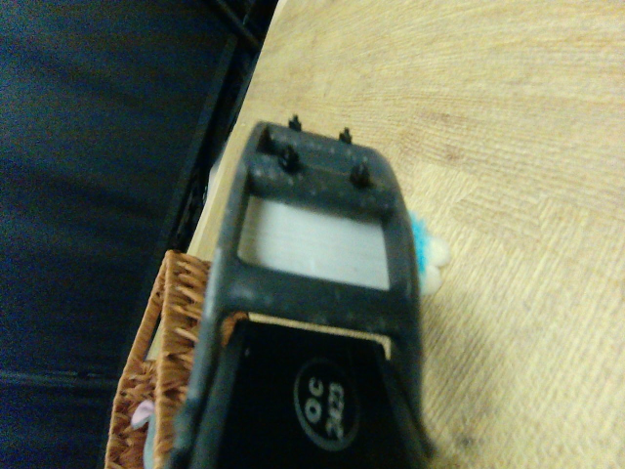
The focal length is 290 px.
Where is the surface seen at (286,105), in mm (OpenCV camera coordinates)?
(-4, -165, 407)

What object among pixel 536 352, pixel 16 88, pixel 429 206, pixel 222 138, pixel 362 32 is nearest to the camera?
pixel 536 352

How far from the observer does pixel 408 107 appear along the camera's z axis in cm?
18.6

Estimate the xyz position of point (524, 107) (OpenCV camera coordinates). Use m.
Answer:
(0.106, -0.050, 0.123)

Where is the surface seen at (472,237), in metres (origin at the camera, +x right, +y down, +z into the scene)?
(0.081, 0.008, 0.124)

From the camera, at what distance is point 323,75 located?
32.7 centimetres

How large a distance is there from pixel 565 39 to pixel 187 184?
0.738m

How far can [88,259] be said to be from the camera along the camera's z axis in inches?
25.78

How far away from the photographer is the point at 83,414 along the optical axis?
0.657 m

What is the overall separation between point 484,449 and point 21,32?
86.0cm

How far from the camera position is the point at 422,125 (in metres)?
0.170

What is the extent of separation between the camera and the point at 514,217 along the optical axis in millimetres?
113

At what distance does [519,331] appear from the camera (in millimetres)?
100

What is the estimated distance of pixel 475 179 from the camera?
132 millimetres

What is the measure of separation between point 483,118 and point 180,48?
751mm

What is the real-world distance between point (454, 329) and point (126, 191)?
28.72 inches

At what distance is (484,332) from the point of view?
108mm

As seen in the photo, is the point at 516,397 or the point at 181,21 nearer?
the point at 516,397

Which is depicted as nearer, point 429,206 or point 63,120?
point 429,206

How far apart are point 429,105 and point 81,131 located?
708 millimetres

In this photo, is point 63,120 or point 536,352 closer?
point 536,352

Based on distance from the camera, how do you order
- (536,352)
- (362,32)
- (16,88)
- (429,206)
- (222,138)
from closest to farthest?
1. (536,352)
2. (429,206)
3. (362,32)
4. (16,88)
5. (222,138)

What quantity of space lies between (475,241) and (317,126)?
209mm
